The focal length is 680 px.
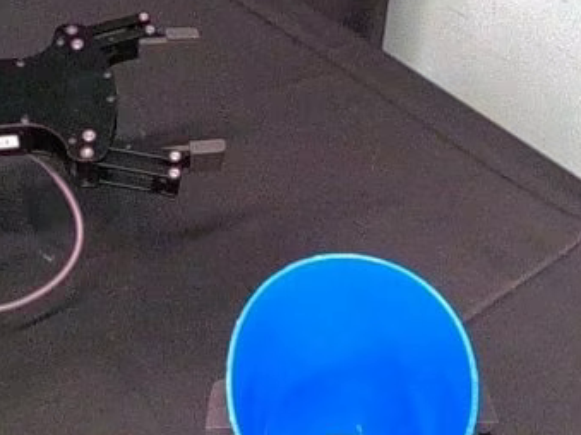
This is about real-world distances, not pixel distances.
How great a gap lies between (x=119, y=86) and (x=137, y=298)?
237mm

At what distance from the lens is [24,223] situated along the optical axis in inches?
17.40

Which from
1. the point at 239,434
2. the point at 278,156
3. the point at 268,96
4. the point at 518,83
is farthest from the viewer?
the point at 518,83

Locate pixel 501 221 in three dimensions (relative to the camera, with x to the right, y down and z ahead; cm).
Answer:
(14.6, 0.3, 46.5)

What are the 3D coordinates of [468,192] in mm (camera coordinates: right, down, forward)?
(129, -18, 488)

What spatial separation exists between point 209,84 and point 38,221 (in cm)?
20.3

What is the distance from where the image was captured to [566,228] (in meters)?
0.463

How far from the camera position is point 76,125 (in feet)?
1.079

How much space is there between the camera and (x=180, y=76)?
0.587 metres

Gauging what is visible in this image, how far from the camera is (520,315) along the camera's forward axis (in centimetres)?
40.5

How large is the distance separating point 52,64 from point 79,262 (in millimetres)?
132

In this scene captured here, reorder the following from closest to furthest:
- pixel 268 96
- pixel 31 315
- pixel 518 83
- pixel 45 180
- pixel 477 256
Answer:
pixel 31 315 → pixel 477 256 → pixel 45 180 → pixel 268 96 → pixel 518 83

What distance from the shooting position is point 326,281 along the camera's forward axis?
7.00 inches

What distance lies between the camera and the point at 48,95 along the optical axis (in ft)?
1.094

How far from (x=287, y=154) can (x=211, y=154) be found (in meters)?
0.173

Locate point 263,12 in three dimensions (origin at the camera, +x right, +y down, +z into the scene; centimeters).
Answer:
(-2.8, -21.1, 68.5)

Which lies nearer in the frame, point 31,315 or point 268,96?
point 31,315

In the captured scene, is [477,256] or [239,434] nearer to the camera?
[239,434]

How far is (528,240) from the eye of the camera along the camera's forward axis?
1.487 ft

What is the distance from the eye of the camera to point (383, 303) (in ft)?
0.587

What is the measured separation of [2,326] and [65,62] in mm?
152

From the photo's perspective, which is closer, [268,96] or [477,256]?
[477,256]

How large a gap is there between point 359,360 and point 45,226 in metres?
0.310
